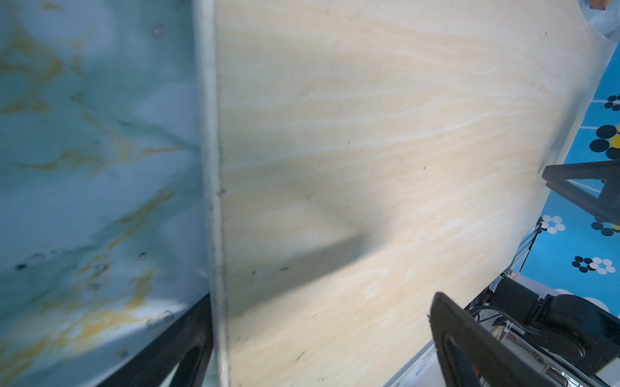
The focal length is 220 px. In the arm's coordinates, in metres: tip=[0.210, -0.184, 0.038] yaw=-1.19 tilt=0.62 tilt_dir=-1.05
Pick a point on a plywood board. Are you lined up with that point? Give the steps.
Plywood board: at (390, 116)
Spot straight below the gripper: (302, 280)
Gap right in the picture ≈ 0.035 m
Gap up in the picture ≈ 0.072 m
Picture right, in the arm's axes = (cos(yaw), sin(yaw)) = (cos(-1.19), sin(-1.19)) = (0.372, -0.928)
Picture up, in the arm's axes = (-sin(yaw), cos(yaw)) = (0.928, 0.372)
Move = gap right · picture right + gap up · picture up = 0.035 · (0.372, -0.928) + 0.072 · (0.928, 0.372) = (0.080, -0.006) m
Target = tip + move = (0.210, -0.184) + (0.080, -0.006) = (0.290, -0.190) m
Distance to move = √(0.080² + (-0.006)²) = 0.080 m
Lined up (within 0.02 m)? 0.080 ≥ 0.02, so no
